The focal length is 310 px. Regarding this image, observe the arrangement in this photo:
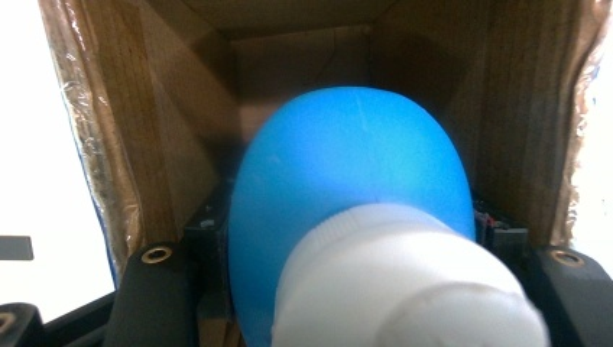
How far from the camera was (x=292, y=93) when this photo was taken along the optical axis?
0.211 meters

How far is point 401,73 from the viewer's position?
0.164m

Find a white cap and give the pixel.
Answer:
(405,288)

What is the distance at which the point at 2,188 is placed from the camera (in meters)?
0.241

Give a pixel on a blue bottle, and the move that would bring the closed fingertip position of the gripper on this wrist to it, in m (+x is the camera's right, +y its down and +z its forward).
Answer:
(347,188), offset (0.000, -0.004, -0.037)

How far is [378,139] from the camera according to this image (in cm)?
7.9

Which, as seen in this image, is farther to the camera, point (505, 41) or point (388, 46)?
point (388, 46)

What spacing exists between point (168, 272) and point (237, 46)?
16.6cm

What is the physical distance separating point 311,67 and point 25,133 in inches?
8.52

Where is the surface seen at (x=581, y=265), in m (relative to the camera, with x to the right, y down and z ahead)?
(0.064, 0.021, 0.073)

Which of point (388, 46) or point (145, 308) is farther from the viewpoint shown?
point (388, 46)

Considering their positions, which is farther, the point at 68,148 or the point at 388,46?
the point at 68,148

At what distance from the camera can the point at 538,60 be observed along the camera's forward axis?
0.083 m

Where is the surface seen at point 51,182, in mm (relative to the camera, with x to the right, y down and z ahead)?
(-197, 7, 240)

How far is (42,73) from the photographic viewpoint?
0.219 meters

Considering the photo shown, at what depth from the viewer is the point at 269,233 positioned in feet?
0.263

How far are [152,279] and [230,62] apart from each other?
0.153 metres

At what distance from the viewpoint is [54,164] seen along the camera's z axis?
0.236 metres

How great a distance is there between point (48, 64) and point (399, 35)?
9.27 inches
